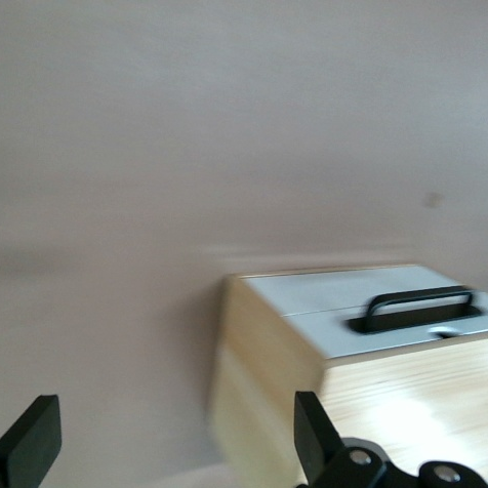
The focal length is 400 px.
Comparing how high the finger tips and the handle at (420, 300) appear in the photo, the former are lower.
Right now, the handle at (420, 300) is 36 cm from the gripper tips.
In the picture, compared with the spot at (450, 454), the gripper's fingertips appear higher.
